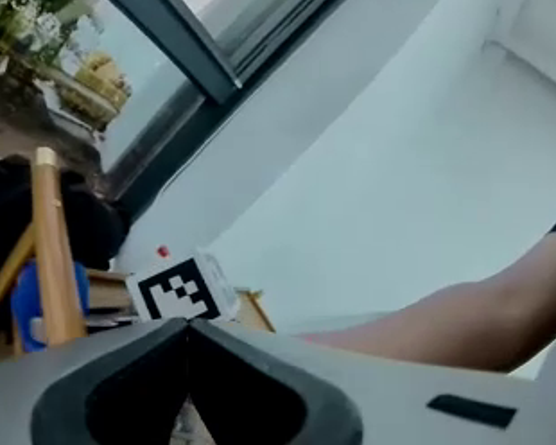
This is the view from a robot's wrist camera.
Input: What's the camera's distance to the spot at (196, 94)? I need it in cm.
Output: About 76.9 cm.
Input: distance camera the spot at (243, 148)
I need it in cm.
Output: About 71.6 cm.
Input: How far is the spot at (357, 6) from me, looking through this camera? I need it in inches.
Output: About 27.3 in.
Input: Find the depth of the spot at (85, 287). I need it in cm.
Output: About 22.9 cm.
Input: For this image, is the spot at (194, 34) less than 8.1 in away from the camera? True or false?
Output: False.
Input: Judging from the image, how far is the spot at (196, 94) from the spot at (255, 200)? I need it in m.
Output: About 0.406 m.
